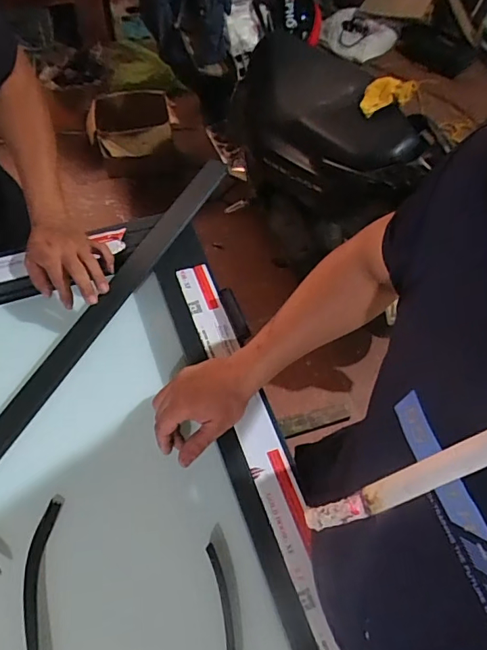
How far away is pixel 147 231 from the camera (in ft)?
2.673

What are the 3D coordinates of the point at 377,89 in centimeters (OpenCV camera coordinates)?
(33.1, -58.2, 116.7)

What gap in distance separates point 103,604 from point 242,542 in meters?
0.180

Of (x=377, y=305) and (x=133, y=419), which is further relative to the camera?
(x=133, y=419)

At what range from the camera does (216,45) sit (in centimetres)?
167.1

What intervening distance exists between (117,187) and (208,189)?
143.9 centimetres

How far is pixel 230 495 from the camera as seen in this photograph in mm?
624

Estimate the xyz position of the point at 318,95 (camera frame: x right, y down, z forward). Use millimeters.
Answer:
(202, -618, 1276)

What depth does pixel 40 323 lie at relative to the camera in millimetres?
778

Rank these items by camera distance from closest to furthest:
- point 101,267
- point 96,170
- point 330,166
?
point 101,267, point 330,166, point 96,170

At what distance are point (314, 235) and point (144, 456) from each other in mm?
956

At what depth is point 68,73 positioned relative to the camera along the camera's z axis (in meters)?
2.154

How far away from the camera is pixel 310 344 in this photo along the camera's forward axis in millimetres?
605

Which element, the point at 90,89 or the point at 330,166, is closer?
the point at 330,166

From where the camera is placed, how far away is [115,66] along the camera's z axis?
233.1 cm

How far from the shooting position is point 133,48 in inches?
98.87

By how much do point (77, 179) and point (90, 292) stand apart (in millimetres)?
1553

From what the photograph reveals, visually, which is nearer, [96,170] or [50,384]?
[50,384]

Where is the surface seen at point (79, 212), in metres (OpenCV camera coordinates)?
(-0.707, -0.486, 2.038)

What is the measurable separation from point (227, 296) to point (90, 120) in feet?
5.512

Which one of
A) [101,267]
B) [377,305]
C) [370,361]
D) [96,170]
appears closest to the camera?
[377,305]

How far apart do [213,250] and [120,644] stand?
4.944 ft

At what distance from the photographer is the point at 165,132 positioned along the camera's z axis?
2.009m
